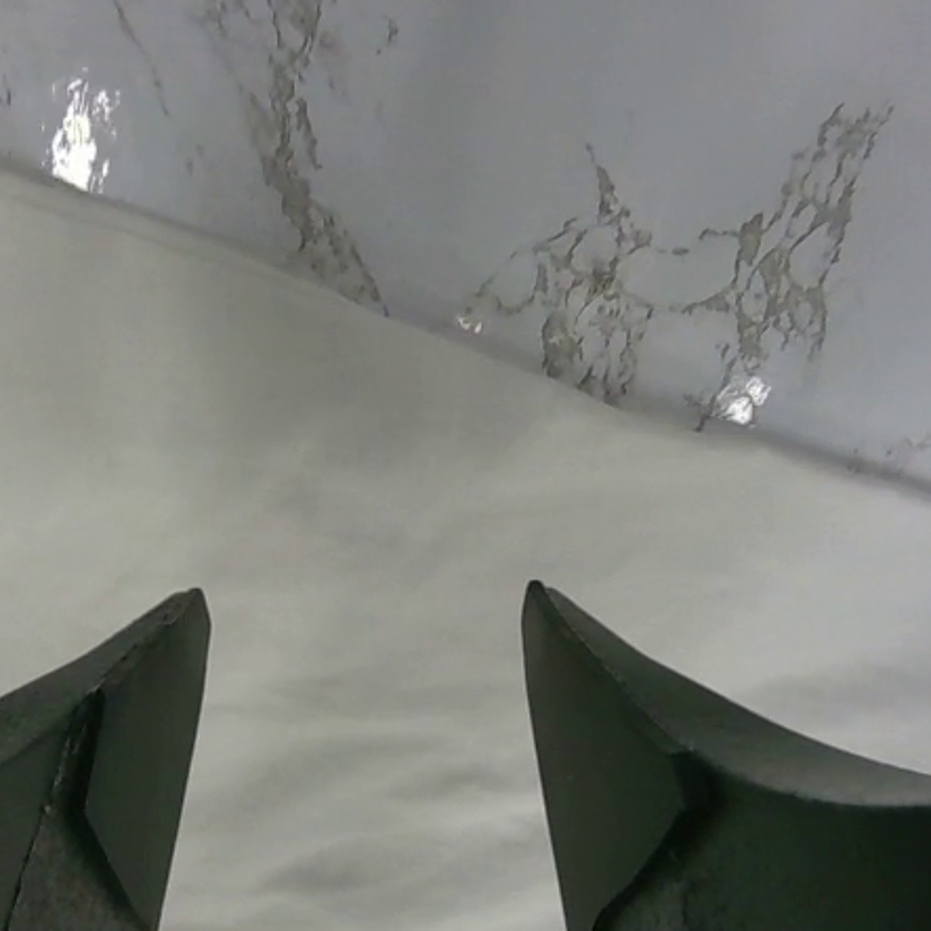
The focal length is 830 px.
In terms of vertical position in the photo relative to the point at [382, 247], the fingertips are further down.
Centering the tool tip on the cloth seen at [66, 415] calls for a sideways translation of 5.9 centimetres to the left.
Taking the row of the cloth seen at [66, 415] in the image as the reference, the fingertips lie below it.
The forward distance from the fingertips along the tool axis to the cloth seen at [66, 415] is 3.9 centimetres.
